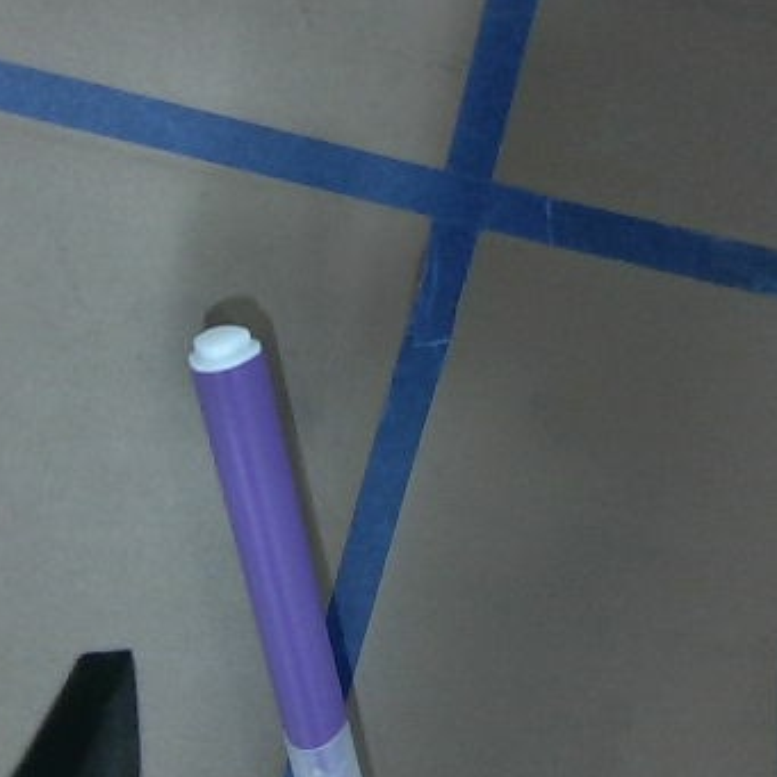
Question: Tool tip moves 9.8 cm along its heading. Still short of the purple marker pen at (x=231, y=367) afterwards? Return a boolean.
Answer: false

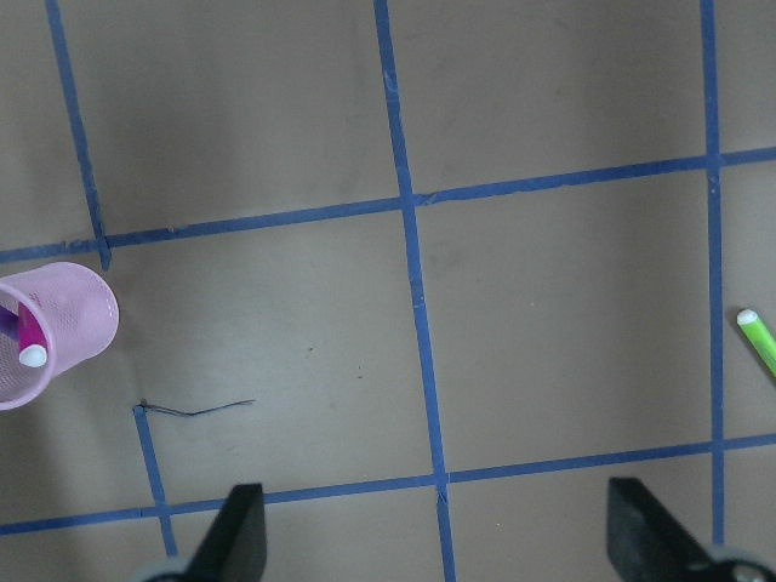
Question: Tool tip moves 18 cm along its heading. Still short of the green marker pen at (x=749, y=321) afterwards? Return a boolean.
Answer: true

